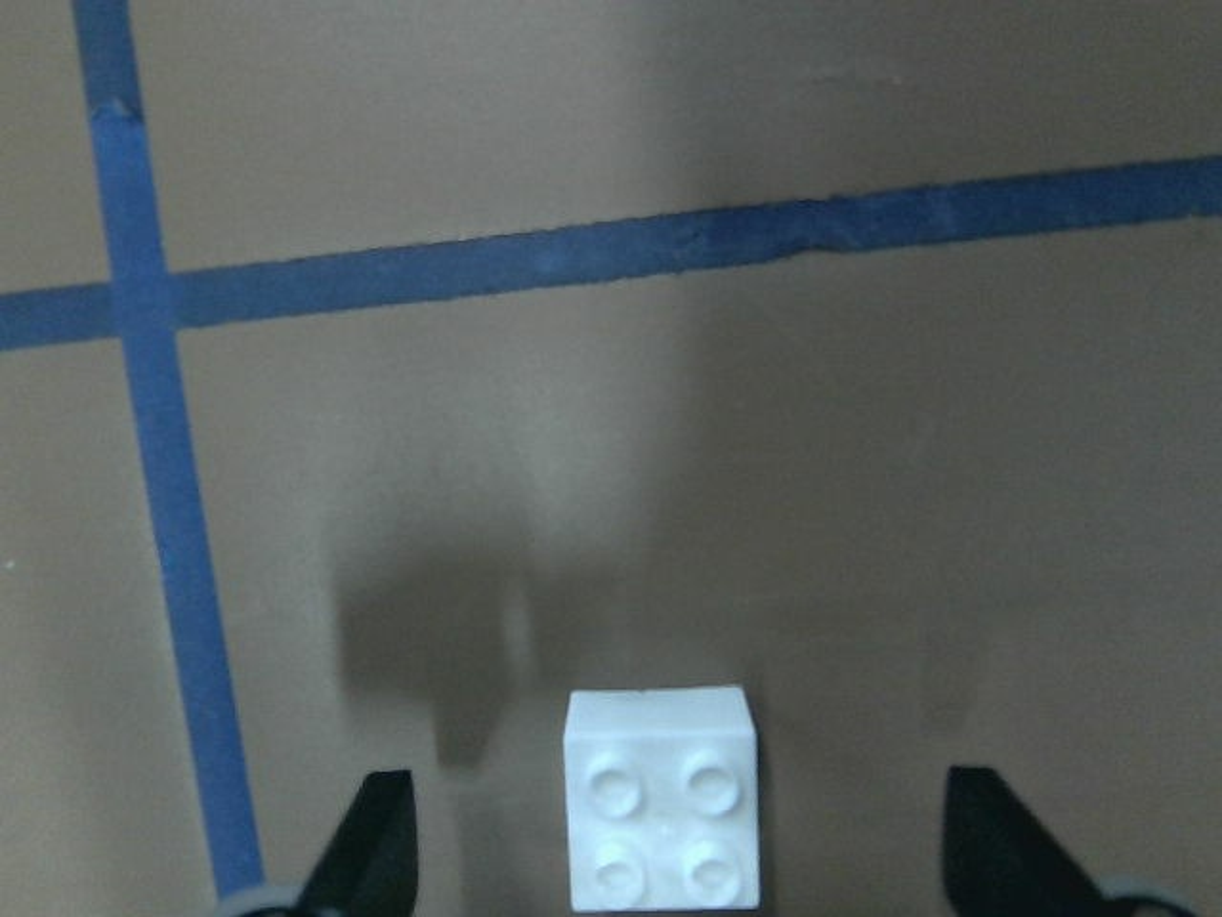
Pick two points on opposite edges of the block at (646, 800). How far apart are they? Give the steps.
Real size ≈ 3.2 cm
Edges: (566, 803), (759, 797)
Apparent size = √((759 - 566)² + (803 - 797)²) = 193 px
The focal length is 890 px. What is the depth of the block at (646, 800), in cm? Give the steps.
Distance = focal length · real size / apparent size = 890 · 3.2 / 193 = 14.8 cm
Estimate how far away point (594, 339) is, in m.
0.159
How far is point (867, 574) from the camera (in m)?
0.163
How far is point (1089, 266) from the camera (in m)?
0.156
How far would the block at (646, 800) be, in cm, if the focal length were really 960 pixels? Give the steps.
Distance = focal length · real size / apparent size = 960 · 3.2 / 193 = 15.9 cm
